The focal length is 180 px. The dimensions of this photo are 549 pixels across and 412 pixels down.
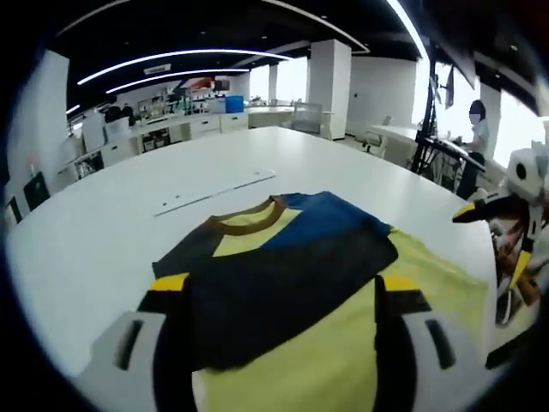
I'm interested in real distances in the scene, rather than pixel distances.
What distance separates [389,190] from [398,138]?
1.775 meters

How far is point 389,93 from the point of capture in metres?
3.484

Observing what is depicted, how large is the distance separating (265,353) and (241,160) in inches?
19.49

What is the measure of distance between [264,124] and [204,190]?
279.7 cm

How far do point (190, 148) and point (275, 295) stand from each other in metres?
0.707

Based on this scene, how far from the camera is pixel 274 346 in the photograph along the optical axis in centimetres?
12.7

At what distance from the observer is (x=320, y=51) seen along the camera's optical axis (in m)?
3.237

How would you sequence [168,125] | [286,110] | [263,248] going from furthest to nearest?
[286,110]
[168,125]
[263,248]

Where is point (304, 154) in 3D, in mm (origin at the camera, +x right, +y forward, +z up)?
(76, 597, 161)

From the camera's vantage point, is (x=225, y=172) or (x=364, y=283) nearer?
(x=364, y=283)

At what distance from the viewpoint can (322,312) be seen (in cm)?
15.8

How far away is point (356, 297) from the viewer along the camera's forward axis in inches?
6.80

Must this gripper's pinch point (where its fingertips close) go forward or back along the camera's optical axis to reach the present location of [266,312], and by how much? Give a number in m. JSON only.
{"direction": "forward", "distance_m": 0.032}

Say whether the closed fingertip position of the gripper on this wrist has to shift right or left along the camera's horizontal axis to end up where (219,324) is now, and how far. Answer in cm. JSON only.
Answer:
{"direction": "left", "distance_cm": 5.9}

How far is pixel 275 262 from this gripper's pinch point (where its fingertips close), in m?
0.094

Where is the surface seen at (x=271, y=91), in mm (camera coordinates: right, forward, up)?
(-401, 5687, 3988)

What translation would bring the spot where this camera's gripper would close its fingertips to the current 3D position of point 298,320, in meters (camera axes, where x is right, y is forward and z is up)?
(0.019, 0.026, -0.067)

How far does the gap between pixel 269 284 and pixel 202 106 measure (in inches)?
226.20

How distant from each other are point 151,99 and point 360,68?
20.564 ft

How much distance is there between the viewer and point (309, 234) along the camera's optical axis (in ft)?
0.849

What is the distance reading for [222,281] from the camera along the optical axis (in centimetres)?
18.4

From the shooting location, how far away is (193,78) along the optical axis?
481.8 cm

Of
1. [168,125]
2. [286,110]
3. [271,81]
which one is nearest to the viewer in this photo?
[168,125]

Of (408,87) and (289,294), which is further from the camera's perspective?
(408,87)

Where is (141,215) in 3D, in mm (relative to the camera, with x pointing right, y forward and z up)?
(-285, 282, -27)

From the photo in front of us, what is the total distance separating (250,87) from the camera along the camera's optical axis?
609.0cm

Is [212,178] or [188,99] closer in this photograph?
[212,178]
